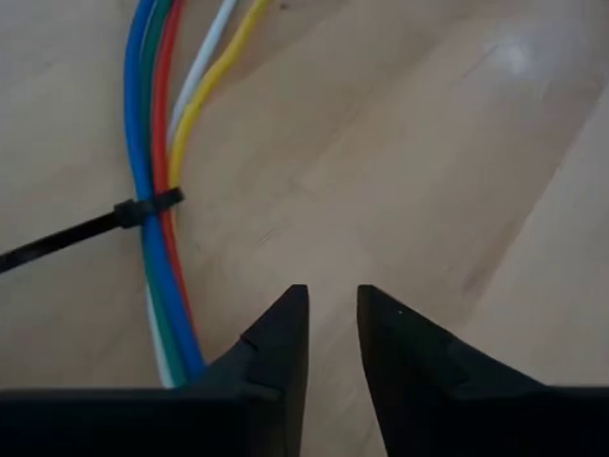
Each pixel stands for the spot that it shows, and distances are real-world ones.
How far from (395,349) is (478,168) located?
13.8cm

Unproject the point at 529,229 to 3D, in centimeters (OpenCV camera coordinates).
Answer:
(10.2, 0.0, 18.7)

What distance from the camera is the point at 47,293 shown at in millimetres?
111

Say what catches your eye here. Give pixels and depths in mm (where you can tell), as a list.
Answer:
- cables (156, 140)
- black ziptie (145, 208): 123 mm

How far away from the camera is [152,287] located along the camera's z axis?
4.70 inches

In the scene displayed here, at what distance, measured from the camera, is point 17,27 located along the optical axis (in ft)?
0.441

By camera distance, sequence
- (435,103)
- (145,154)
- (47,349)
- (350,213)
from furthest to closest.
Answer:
(435,103) → (350,213) → (145,154) → (47,349)

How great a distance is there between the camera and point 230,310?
0.128m

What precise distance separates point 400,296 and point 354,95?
87 millimetres

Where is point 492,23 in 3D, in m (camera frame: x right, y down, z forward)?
(0.105, -0.114, 0.230)

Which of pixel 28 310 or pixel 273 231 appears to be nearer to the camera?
pixel 28 310

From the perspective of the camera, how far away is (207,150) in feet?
0.472

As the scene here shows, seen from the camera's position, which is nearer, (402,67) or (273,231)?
(273,231)

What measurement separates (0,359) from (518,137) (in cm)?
22.5

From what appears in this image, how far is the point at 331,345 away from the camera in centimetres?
13.5

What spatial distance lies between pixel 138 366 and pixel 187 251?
0.036m

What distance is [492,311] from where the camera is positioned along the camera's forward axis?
16.4 centimetres

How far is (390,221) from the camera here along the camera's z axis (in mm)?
161
